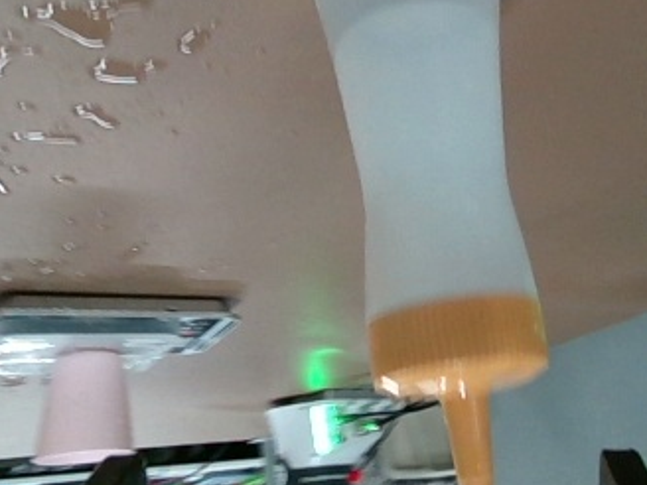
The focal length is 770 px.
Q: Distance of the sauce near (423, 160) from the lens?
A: About 8 inches.
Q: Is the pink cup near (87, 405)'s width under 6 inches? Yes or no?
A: Yes.
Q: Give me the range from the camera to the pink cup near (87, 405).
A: The depth is 24 inches.
